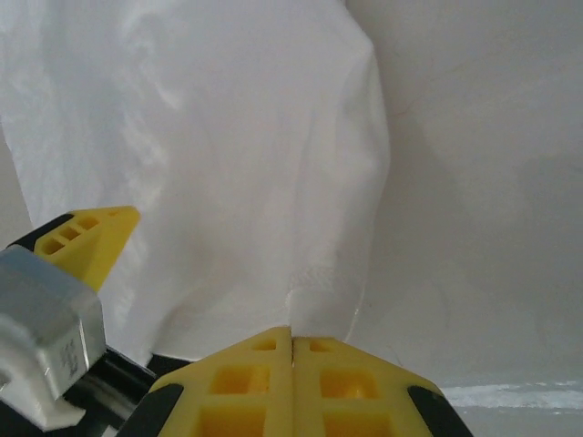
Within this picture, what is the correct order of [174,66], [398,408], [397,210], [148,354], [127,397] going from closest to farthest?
[398,408] → [127,397] → [397,210] → [174,66] → [148,354]

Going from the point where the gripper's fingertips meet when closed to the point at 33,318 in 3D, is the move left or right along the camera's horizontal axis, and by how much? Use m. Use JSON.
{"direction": "left", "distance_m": 0.090}

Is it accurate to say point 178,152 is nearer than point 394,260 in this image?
No

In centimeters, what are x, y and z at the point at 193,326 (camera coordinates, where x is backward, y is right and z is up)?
(-29.9, -8.1, -9.1)

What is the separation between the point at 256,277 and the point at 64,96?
1.072 ft

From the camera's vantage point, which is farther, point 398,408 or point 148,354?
point 148,354

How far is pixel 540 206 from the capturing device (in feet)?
0.507

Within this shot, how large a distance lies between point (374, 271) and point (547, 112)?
11.0 cm

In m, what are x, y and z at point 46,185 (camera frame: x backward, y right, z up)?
(-0.446, -0.305, 0.042)

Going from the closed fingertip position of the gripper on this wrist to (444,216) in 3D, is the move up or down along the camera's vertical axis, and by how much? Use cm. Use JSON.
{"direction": "up", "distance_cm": 3.5}

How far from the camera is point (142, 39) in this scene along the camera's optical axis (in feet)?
1.012

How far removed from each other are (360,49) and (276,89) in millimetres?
60

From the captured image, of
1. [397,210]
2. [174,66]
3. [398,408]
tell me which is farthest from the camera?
[174,66]

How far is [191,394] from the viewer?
6.2 centimetres

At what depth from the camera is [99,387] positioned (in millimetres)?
162

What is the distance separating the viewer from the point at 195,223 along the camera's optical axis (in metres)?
0.286

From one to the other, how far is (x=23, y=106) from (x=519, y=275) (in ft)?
1.886

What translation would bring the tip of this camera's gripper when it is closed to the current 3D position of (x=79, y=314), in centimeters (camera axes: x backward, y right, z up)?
(-4.4, -8.3, -0.4)

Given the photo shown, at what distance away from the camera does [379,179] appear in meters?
0.193

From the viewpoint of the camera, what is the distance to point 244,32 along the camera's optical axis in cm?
24.3

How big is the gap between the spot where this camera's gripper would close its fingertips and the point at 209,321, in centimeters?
21.0

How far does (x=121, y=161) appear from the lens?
34.2 cm

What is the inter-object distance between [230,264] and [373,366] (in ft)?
0.671

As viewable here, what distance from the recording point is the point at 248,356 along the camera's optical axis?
7.6 cm

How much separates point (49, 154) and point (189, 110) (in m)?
0.263

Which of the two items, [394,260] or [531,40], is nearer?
[531,40]

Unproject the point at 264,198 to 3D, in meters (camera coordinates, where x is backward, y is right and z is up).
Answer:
(-0.243, -0.017, 0.013)
